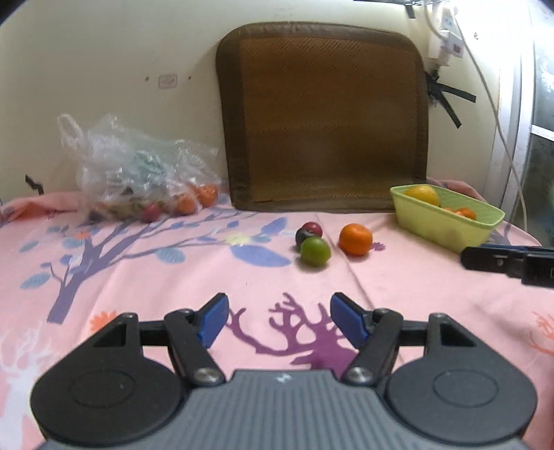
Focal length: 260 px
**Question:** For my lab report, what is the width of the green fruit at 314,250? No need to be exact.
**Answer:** approximately 3 centimeters

